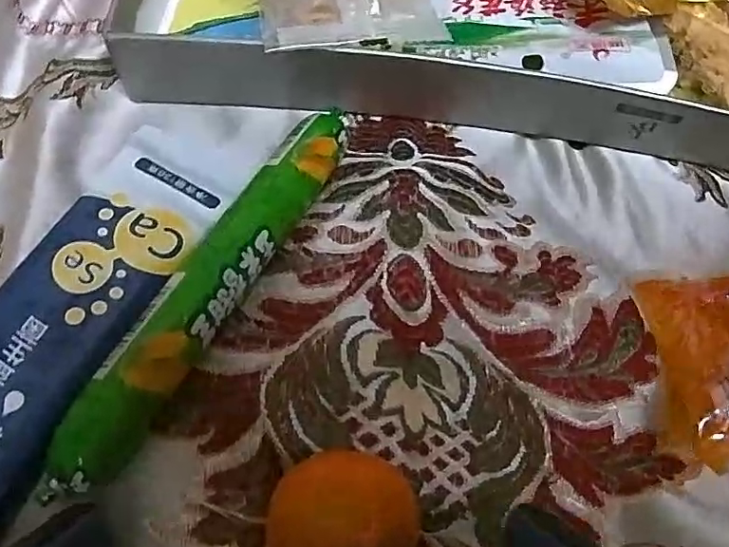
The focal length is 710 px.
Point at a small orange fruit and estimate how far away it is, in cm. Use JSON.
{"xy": [344, 524], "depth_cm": 14.4}
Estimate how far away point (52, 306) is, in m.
0.171
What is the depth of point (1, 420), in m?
0.154
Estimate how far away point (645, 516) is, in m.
0.163
